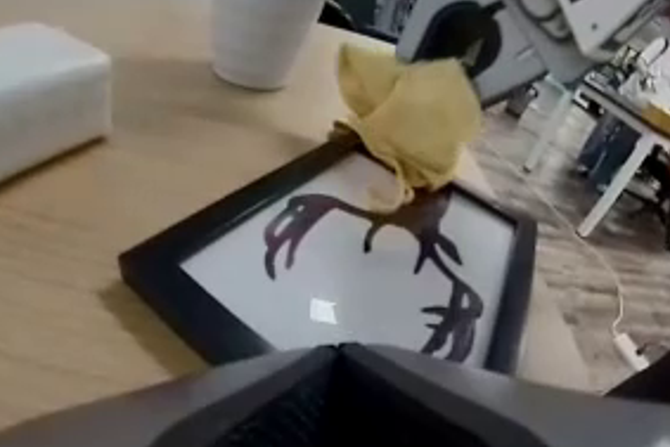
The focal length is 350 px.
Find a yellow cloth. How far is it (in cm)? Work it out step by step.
Location: (417, 114)
Edge pixels: (383, 52), (445, 183)
Apparent size = √((445 − 383)² + (183 − 52)²) = 145 px
Real size ≈ 9.7 cm
Distance from the camera = focal length × real size / apparent size = 350 × 9.7 / 145 = 23.4 cm
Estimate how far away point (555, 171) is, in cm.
256.6
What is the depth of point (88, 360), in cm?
9.9
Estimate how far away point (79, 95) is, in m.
0.162
